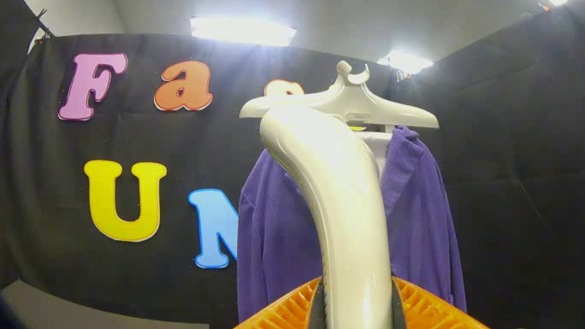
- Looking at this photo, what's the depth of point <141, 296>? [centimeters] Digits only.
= 73.9
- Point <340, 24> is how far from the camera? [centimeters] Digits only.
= 272.3
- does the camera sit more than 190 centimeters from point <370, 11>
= yes
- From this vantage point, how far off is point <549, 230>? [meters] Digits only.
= 0.501
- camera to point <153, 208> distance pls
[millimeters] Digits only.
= 843
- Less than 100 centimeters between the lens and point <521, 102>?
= yes
